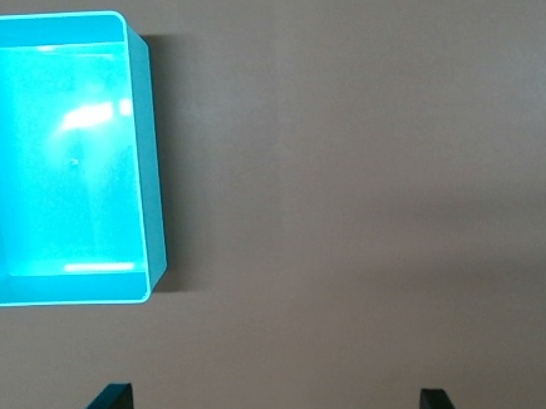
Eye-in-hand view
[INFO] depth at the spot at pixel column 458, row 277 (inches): 25.2
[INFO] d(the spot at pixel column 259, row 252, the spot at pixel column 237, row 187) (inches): 3.6
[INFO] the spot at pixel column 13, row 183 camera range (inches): 26.5
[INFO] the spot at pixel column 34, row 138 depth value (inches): 26.1
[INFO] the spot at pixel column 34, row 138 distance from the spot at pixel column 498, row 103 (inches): 23.8
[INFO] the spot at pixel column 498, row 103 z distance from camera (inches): 23.9
